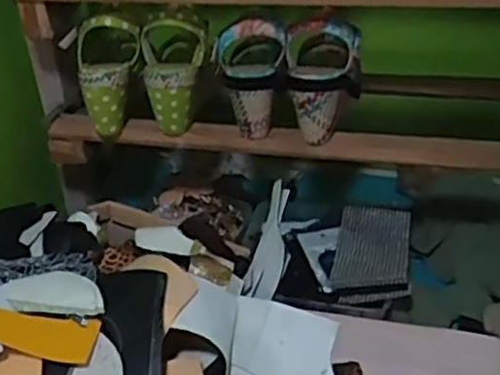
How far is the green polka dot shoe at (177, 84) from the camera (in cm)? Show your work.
Edge pixels: (173, 18), (173, 136)
Real size across the view ≈ 14.1 cm
Size in pixels = 136 − 18 = 118 px
Focal length ≈ 690 px
Distance = focal length × real size / size in pixels = 690 × 14.1 / 118 = 82.4 cm
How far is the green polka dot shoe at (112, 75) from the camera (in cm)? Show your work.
Edge pixels: (108, 12), (108, 139)
Real size across the view ≈ 15.2 cm
Size in pixels = 139 − 12 = 127 px
Distance = focal length × real size / size in pixels = 690 × 15.2 / 127 = 82.6 cm
